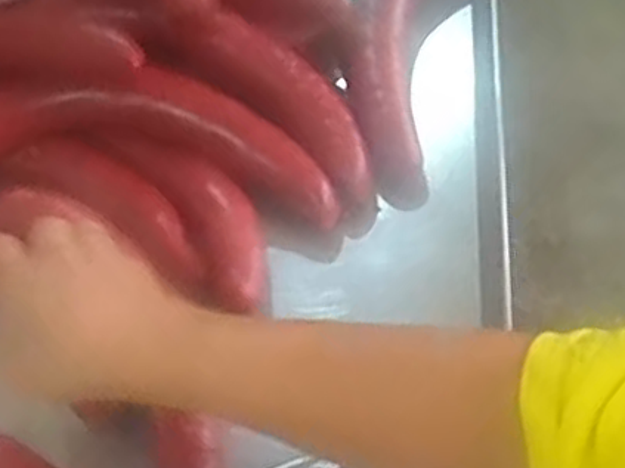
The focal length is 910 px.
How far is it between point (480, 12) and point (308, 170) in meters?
0.198

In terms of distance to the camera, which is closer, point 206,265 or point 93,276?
point 93,276

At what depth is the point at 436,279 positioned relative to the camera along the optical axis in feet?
1.765

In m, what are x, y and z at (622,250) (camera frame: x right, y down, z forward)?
(0.545, 0.029, 1.583)

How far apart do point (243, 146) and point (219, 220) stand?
52 millimetres

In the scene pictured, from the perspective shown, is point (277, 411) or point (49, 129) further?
point (49, 129)

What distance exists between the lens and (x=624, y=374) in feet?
1.069

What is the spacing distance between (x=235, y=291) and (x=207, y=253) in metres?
0.035

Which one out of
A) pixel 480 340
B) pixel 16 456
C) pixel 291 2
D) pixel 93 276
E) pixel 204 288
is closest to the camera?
pixel 480 340

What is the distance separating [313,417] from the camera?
38.6 centimetres

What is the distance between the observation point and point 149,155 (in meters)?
0.575

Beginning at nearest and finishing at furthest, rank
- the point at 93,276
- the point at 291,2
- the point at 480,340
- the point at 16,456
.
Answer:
the point at 480,340 → the point at 93,276 → the point at 16,456 → the point at 291,2

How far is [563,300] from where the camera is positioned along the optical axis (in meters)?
1.479

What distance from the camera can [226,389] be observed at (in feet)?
1.283

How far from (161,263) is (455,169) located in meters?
0.198

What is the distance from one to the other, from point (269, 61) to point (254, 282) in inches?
6.18

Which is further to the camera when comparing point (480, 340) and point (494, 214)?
point (494, 214)

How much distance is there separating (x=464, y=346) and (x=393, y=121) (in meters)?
0.248

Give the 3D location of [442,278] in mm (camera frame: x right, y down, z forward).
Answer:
(77, 26, 538)

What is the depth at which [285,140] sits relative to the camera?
580mm

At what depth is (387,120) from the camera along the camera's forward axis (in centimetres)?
59.2

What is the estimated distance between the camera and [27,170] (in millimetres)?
580

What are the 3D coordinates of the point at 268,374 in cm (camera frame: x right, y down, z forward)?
(-1.9, 6.0, 38.8)
